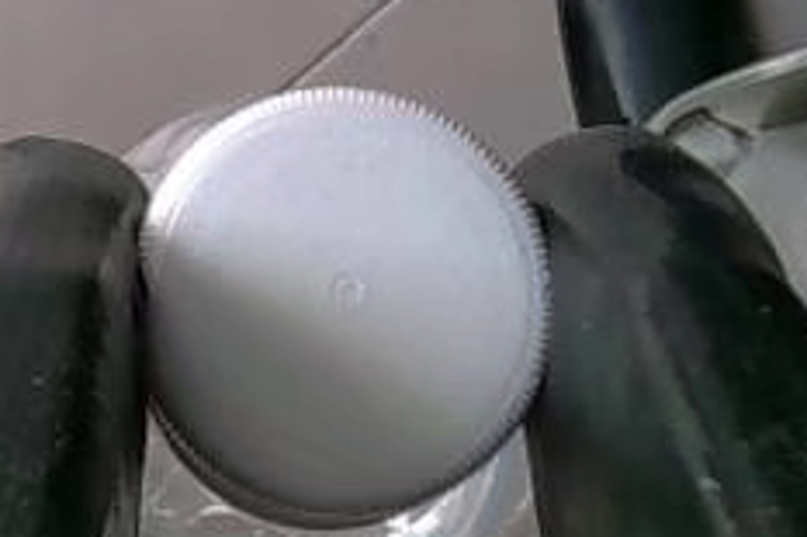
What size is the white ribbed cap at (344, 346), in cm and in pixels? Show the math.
True span ≈ 2.8 cm
Endpoints: (344, 91), (344, 521)
Apparent span = 521 − 91 = 430 px
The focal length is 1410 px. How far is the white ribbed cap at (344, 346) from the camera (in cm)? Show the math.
Distance from the camera = focal length × true span / apparent span = 1410 × 2.8 / 430 = 9.2 cm
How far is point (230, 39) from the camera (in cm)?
62.3
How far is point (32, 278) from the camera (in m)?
0.078
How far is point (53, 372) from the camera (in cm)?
7.0
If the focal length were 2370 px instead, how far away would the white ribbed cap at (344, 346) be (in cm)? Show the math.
Distance from the camera = focal length × true span / apparent span = 2370 × 2.8 / 430 = 15.4 cm
